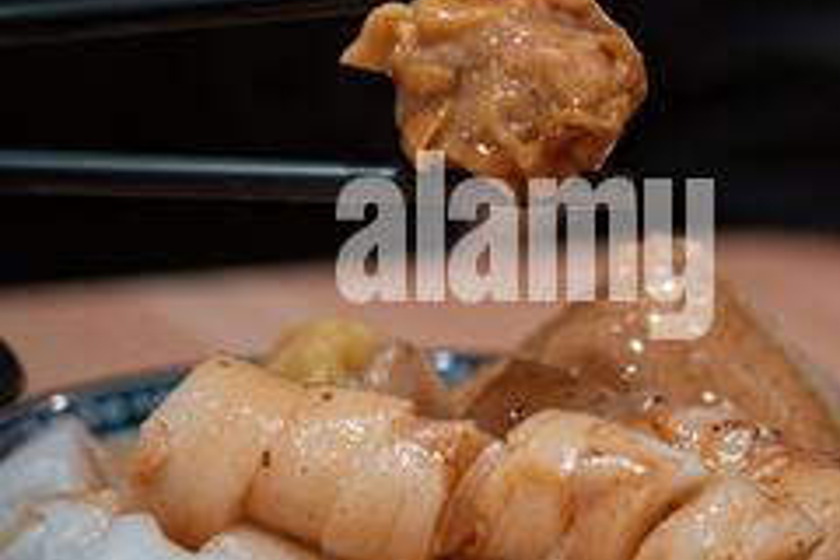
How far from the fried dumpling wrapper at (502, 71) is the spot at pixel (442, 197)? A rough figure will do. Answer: roughly 2cm
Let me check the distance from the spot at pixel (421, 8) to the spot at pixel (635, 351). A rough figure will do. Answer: roughly 8cm
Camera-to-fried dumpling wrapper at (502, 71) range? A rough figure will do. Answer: roughly 55cm
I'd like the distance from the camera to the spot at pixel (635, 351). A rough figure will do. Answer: roughly 61cm
